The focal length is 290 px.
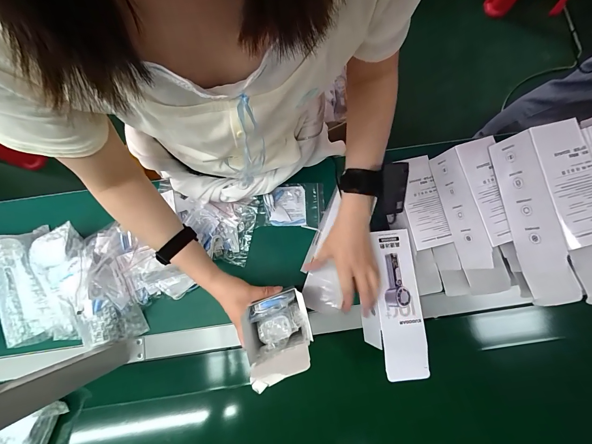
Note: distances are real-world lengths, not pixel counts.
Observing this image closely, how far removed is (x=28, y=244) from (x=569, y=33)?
7.408 ft

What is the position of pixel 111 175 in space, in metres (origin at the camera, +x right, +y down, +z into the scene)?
(-0.236, -0.060, 0.374)

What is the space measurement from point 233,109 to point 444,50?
189.5cm

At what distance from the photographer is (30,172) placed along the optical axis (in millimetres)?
1478

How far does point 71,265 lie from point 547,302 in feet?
2.434

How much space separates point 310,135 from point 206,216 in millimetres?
242

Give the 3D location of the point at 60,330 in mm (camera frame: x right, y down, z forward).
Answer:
(-415, 192, 514)

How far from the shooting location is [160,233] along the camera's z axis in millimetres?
415

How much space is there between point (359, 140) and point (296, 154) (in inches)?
3.93

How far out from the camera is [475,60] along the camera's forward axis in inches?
61.74

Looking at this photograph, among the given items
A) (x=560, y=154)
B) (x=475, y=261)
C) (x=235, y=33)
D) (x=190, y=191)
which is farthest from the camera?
(x=190, y=191)

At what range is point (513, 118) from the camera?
1070 mm

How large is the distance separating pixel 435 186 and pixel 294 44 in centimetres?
40.7

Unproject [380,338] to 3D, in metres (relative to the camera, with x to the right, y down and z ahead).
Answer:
(0.139, 0.192, 0.483)

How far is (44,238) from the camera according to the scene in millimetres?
508

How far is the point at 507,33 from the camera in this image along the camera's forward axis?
1513 millimetres

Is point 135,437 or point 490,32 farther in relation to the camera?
point 490,32

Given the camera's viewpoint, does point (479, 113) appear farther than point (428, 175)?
Yes

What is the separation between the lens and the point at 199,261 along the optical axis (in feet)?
1.464

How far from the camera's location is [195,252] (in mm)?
448

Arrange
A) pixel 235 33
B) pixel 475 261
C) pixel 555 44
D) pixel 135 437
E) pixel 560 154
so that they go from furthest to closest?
1. pixel 555 44
2. pixel 135 437
3. pixel 475 261
4. pixel 560 154
5. pixel 235 33

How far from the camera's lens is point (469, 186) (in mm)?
441

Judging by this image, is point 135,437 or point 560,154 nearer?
point 560,154
